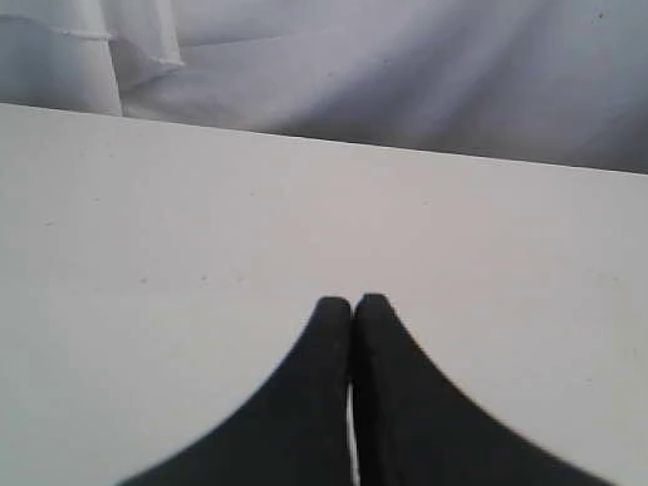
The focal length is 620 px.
Q: How far off is the spot at (644, 440) from the spot at (573, 265)? (Unit: millimetres)
A: 173
Q: distance from camera to the spot at (610, 270)? (Unit: millimetres)
A: 501
Q: What is the Euclidean distance between the spot at (533, 371) and the spot at (617, 209)? (Unit: millimetres)
A: 266
Q: Estimate depth: the spot at (111, 276). (Unit: millimetres)
A: 457
Q: Out of the spot at (617, 209) and the spot at (573, 265), which one is the farther away?
A: spot at (617, 209)
Q: How far is the spot at (610, 270) away from the spot at (111, 276)? (Unit: millimetres)
A: 389
Q: Which has the larger depth value, the spot at (450, 245) or the spot at (644, 440)?
A: spot at (450, 245)
Q: How far away from the viewer does the spot at (533, 371) sit? (Unit: millimetres)
A: 400
